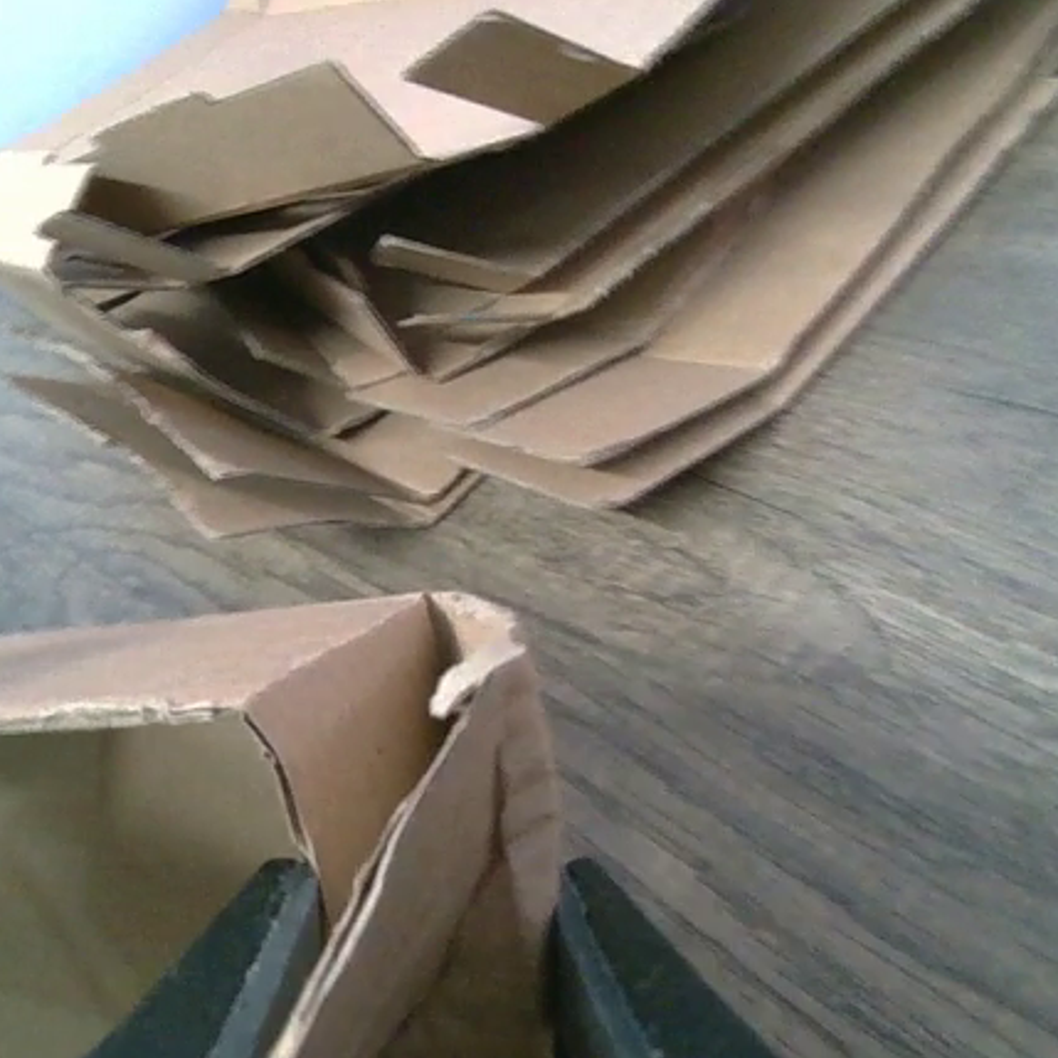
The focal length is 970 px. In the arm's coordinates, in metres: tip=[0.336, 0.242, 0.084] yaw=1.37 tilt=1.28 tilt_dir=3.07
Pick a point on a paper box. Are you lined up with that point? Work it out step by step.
Paper box: pixel (363, 738)
Going straight down, the gripper lands at: (428, 914)
Error right in the picture ≈ -0.002 m
Error up in the picture ≈ 0.014 m
Picture right, in the arm's axes = (cos(yaw), sin(yaw)) = (cos(1.37), sin(1.37)) = (0.199, 0.980)
Picture up, in the arm's axes = (-sin(yaw), cos(yaw)) = (-0.980, 0.199)
Move = error right × picture right + error up × picture up = -0.002 × (0.199, 0.980) + 0.014 × (-0.980, 0.199) = (-0.014, 0.001) m
New position = tip + move = (0.336, 0.242) + (-0.014, 0.001) = (0.322, 0.243) m
Distance to move = √((-0.014)² + 0.001²) = 0.014 m
Lined up (within 0.02 m)? 0.014 < 0.02, so yes
